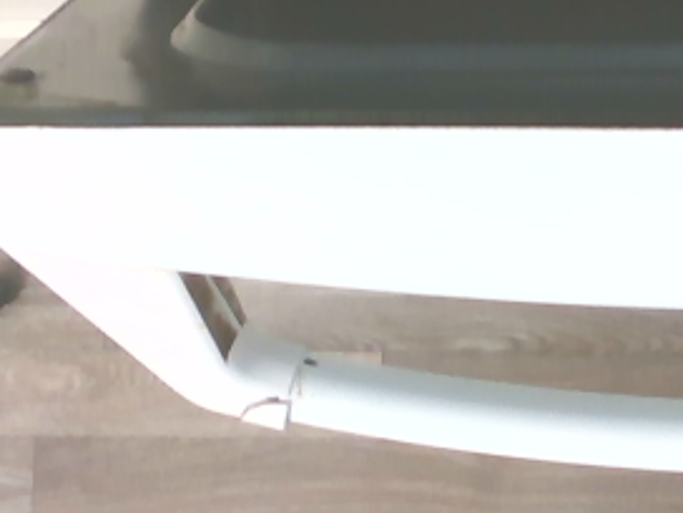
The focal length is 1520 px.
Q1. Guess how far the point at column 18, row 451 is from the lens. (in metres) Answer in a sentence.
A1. The depth is 1.163 metres.

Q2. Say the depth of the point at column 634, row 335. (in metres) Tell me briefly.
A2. Approximately 1.160 metres.

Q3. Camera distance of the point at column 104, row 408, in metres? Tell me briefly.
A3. 1.162 metres from the camera.

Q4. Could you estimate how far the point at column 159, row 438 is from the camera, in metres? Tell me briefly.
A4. About 1.157 metres from the camera.

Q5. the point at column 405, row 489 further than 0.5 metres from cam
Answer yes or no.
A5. yes

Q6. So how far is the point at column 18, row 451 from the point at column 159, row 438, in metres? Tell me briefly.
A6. approx 0.107 metres

